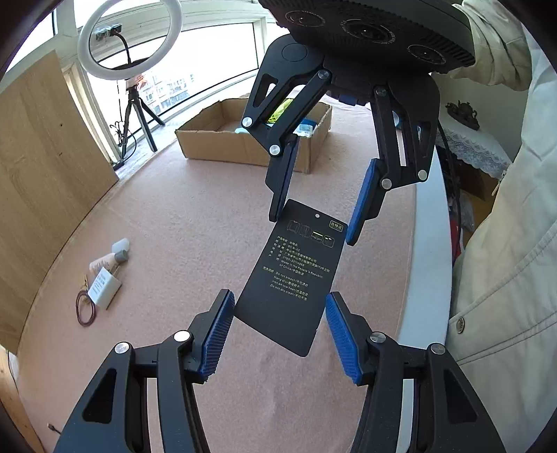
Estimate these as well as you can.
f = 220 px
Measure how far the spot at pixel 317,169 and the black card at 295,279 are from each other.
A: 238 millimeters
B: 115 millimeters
A
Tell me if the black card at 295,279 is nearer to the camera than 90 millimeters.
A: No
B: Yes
A
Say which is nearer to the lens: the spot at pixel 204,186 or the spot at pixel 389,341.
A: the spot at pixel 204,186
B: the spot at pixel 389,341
B
